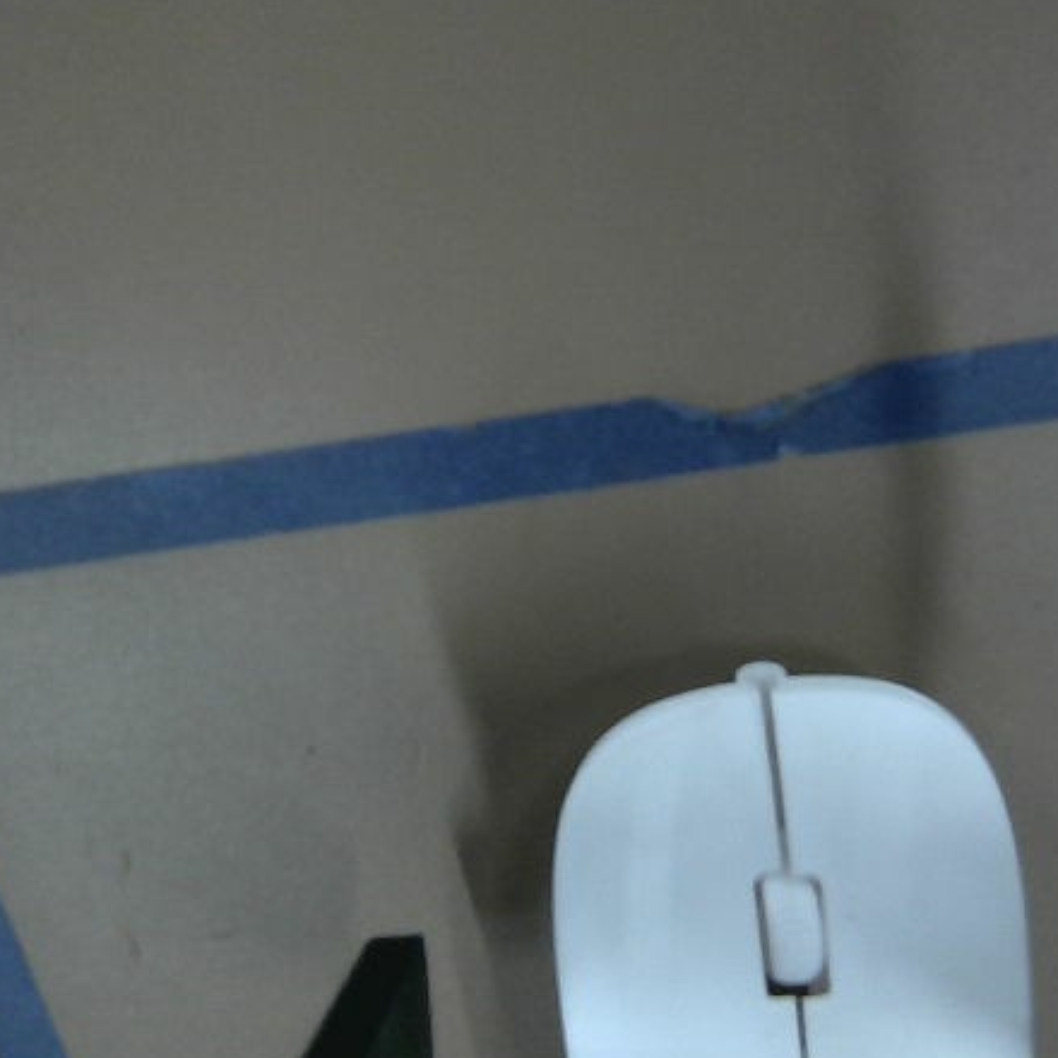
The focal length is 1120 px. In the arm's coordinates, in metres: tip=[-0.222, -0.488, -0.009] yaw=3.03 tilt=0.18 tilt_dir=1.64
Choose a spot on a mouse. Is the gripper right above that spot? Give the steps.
Mouse: at (789, 907)
Where the gripper would land: (755, 955)
Error right in the image ≈ 0.001 m
Error up in the image ≈ 0.024 m
Image right, in the arm's axes = (cos(yaw), sin(yaw)) = (cos(3.03), sin(3.03)) = (-0.994, 0.111)
Image up, in the arm's axes = (-sin(yaw), cos(yaw)) = (-0.111, -0.994)
Move = error right × image right + error up × image up = 0.001 × (-0.994, 0.111) + 0.024 × (-0.111, -0.994) = (-0.004, -0.024) m
Target = tip + move = (-0.222, -0.488) + (-0.004, -0.024) = (-0.226, -0.512) m
Distance to move = √((-0.004)² + (-0.024)²) = 0.024 m
Lined up (within 0.02 m)? 0.024 ≥ 0.02, so no
